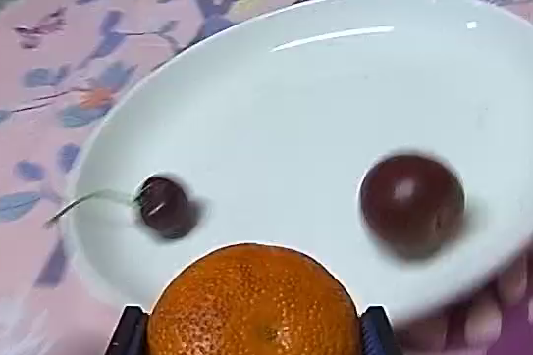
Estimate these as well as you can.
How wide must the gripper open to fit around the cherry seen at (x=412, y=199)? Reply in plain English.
The span of the cherry seen at (x=412, y=199) from edge to edge is 0.040 meters.
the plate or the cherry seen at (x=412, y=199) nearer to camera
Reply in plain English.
Of the plate and the cherry seen at (x=412, y=199), the camera is closer to the cherry.
